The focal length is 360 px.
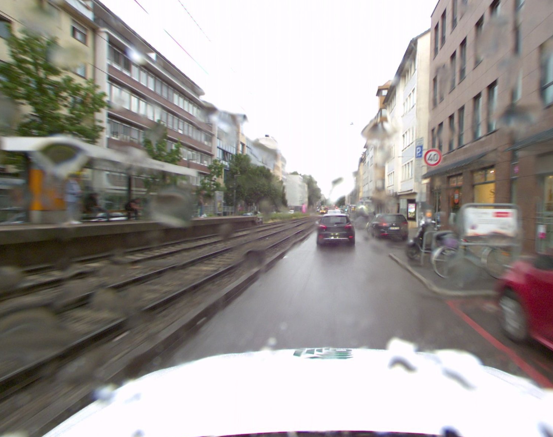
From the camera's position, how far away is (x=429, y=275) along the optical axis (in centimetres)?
754

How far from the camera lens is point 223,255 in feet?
44.2

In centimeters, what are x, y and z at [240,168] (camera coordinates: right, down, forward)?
(-550, -826, 6129)

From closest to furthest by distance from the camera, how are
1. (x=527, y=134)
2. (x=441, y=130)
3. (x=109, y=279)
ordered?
(x=109, y=279) < (x=527, y=134) < (x=441, y=130)

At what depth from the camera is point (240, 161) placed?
205 feet

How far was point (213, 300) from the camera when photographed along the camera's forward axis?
19.5 ft

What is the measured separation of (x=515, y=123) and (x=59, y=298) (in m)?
14.2

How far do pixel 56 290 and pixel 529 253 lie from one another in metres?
8.37

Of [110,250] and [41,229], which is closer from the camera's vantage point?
[41,229]

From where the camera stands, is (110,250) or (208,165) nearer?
(110,250)

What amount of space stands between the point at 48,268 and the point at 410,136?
2706 cm

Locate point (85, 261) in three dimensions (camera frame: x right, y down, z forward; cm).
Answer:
(-552, 125, 1135)

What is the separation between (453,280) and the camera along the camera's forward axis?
7243 mm

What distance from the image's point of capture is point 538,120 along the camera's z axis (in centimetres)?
1005

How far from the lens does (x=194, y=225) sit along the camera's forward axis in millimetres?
22856

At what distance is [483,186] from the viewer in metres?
15.9

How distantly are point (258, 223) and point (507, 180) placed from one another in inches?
1141

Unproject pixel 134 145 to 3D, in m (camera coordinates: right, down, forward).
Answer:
(-13.26, -6.97, 36.17)

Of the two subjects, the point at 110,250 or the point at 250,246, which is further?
the point at 250,246

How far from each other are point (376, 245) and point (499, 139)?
20.8 ft

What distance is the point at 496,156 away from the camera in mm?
12913

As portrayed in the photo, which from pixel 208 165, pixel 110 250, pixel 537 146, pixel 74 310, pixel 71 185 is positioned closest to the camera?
pixel 74 310

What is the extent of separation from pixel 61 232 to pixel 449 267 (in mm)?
10788
